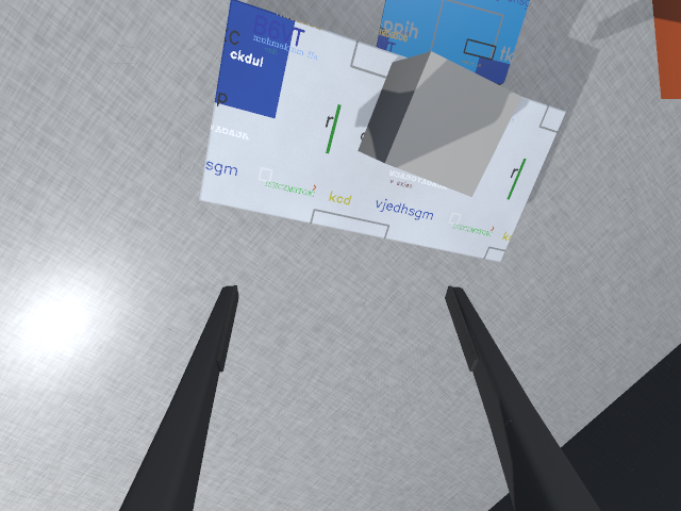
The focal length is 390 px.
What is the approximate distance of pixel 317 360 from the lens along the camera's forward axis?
0.295 metres

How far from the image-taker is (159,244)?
237 millimetres

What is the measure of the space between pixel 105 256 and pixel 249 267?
88 mm

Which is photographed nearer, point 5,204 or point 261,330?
point 5,204

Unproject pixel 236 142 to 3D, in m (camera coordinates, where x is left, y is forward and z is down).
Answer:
(0.051, 0.185, -0.055)

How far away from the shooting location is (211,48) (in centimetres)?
20.6

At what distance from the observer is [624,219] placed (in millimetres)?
307

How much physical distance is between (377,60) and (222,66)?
2.85 inches

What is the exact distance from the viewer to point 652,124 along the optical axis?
281 mm

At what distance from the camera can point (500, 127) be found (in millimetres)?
165

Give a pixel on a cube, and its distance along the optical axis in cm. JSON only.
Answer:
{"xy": [438, 121], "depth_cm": 15.8}

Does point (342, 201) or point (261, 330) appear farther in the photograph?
point (261, 330)

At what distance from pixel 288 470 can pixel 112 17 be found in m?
0.343

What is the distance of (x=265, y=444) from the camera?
1.032 ft

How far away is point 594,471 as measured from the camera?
192.0 cm

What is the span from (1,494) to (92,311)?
17.5 cm

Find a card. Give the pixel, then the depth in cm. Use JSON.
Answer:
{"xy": [455, 32], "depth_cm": 23.0}

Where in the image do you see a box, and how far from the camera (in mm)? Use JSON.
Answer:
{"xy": [316, 133], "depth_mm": 192}

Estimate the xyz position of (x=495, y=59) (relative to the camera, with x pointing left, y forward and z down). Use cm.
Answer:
(-9.4, 24.0, -12.0)
